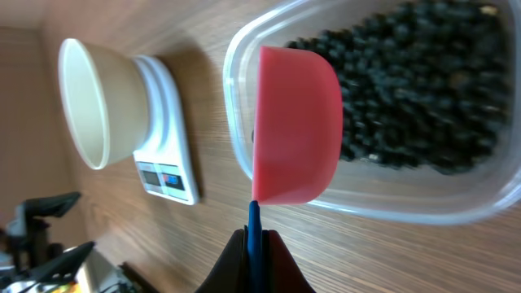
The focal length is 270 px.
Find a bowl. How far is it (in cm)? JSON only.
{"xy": [102, 86], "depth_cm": 28.4}
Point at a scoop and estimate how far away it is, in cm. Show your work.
Location: (299, 118)
Edges: (254, 124), (341, 130)
Apparent span = sqrt((341 - 254)**2 + (130 - 124)**2) = 87 px
True span ~ 3.7 cm
Depth = focal length * true span / apparent span = 270 * 3.7 / 87 = 11.5 cm
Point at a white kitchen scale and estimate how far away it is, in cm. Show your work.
Location: (161, 158)
Edges: (143, 56), (170, 199)
Apparent span = sqrt((170 - 143)**2 + (199 - 56)**2) = 146 px
True span ~ 21.4 cm
Depth = focal length * true span / apparent span = 270 * 21.4 / 146 = 39.6 cm
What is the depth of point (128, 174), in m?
0.57
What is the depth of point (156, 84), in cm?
34.1
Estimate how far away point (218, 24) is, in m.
0.29
